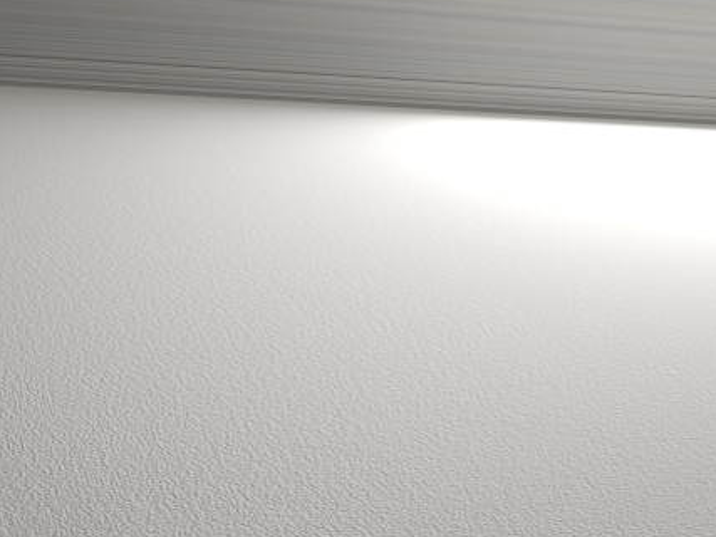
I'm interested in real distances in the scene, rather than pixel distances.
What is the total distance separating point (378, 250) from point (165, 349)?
0.81 m

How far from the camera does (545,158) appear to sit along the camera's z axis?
4.22 m

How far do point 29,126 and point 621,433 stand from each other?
7.27 feet

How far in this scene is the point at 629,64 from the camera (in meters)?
5.10

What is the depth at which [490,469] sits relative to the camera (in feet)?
6.38

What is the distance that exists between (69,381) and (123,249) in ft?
2.39

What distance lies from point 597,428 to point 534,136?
8.33 ft

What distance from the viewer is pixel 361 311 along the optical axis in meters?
2.56

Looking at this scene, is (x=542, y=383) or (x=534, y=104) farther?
(x=534, y=104)

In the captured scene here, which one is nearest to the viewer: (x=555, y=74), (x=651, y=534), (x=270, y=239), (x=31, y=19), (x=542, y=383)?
(x=651, y=534)

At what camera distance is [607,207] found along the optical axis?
11.9 ft

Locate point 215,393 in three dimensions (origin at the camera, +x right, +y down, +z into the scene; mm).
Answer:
(-197, 169, 2093)

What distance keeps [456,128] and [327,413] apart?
8.59 ft

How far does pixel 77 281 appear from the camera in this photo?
2.54 meters

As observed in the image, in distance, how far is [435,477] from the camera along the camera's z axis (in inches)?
74.7

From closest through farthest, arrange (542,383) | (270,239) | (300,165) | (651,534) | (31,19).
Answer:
1. (651,534)
2. (542,383)
3. (270,239)
4. (300,165)
5. (31,19)

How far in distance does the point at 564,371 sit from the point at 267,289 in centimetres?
56

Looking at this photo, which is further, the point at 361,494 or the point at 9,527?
the point at 361,494

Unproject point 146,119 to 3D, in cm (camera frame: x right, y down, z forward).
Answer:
(-60, -41, 416)

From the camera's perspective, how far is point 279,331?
240 cm

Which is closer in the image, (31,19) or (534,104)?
(31,19)

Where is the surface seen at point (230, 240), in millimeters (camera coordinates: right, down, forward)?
(-250, -54, 2927)

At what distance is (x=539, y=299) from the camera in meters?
2.75
